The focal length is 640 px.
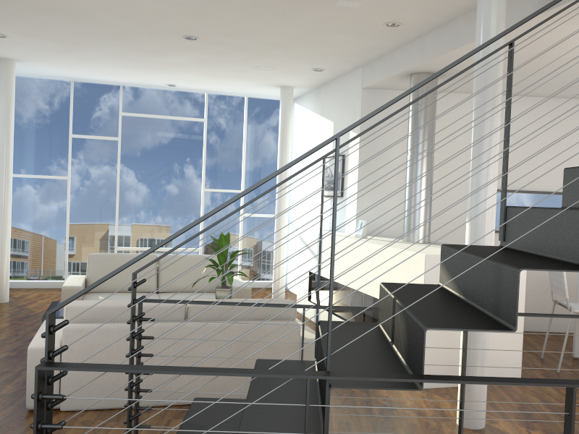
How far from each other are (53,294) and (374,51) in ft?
14.2

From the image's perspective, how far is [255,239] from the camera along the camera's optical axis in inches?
324

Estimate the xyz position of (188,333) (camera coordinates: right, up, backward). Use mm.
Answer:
(-549, -633, -3527)

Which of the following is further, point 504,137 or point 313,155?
point 313,155

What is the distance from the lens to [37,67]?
681 cm

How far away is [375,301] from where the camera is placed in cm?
469

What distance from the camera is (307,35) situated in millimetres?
4883

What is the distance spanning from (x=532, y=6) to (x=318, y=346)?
2.28 metres

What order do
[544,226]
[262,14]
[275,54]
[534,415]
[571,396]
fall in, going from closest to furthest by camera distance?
1. [571,396]
2. [544,226]
3. [534,415]
4. [262,14]
5. [275,54]

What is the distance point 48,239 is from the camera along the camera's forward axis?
298 inches

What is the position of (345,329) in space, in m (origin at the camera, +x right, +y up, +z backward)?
(0.21, -0.43, -2.45)

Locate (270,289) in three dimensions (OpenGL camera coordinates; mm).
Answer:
(-238, -912, -8062)

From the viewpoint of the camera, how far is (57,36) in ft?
17.6

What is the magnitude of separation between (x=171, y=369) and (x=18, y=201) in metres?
6.47

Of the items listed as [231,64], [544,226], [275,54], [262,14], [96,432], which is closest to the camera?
[544,226]

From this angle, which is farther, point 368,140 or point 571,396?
point 368,140

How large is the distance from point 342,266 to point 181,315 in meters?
2.05

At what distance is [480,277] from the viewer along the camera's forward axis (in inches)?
79.5

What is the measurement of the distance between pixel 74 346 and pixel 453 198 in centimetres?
376

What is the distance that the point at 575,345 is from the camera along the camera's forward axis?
491 centimetres

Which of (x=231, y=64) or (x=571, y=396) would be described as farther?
(x=231, y=64)

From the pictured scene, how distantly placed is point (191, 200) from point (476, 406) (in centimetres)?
532

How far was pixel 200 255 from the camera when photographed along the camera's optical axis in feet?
20.7
